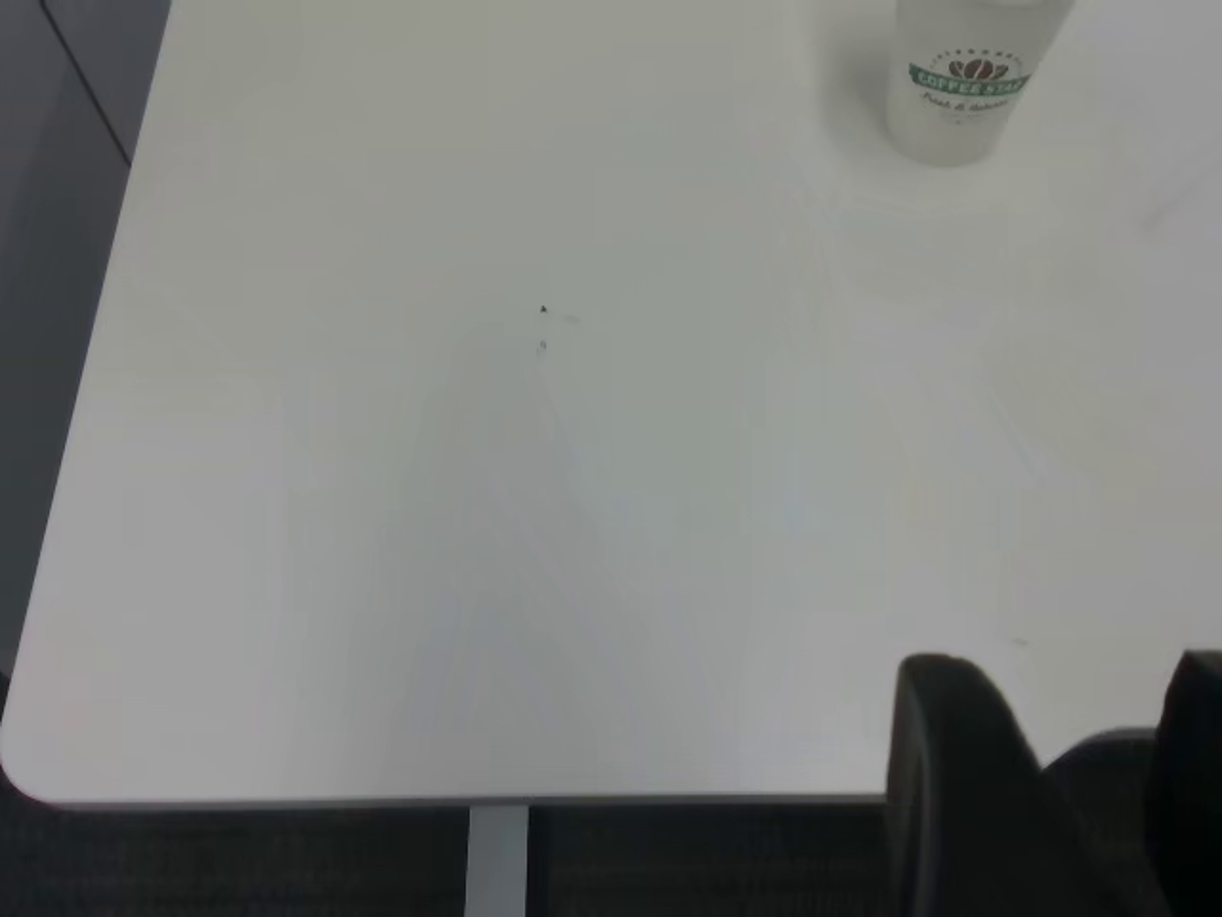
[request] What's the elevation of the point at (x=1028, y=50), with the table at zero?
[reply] 8.0 cm
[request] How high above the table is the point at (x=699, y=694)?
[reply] 0.0 cm
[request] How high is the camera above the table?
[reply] 47.0 cm
